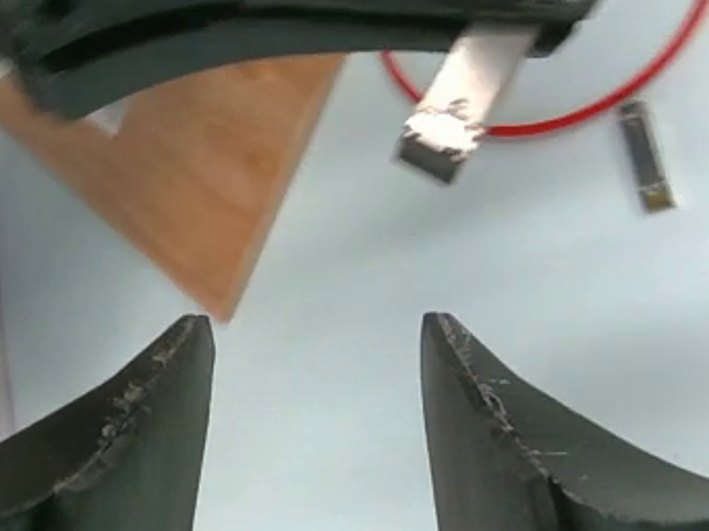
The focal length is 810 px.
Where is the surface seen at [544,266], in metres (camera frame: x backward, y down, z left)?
(-0.437, 0.000, -0.101)

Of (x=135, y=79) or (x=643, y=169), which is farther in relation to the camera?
(x=643, y=169)

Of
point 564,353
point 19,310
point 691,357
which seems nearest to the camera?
point 691,357

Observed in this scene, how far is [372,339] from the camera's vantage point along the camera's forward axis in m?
0.496

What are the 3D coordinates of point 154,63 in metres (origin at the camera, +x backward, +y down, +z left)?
(-0.194, -0.049, 0.049)

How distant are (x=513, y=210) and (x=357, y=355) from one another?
0.132 m

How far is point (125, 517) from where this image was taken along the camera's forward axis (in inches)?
3.48

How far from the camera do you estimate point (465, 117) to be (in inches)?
7.04

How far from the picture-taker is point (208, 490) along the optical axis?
56.8 centimetres

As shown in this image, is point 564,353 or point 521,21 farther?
point 564,353

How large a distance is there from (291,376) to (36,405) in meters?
0.293

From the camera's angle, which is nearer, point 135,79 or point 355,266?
point 135,79

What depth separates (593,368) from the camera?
0.419 metres

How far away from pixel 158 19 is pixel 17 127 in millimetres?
599

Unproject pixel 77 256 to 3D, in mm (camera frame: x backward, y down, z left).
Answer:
(-670, -8, 232)

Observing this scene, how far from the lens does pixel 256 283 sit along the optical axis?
55.1 centimetres

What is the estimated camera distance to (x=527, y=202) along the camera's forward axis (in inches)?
17.47

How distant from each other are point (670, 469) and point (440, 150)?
0.350 ft

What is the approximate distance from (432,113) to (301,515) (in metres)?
0.395

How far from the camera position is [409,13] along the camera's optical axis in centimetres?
17.8

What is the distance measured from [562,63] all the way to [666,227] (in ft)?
0.342

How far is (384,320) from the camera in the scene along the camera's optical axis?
492 millimetres

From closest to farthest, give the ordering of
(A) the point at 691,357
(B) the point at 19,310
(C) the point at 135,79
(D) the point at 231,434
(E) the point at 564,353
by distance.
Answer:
(C) the point at 135,79 < (A) the point at 691,357 < (E) the point at 564,353 < (D) the point at 231,434 < (B) the point at 19,310
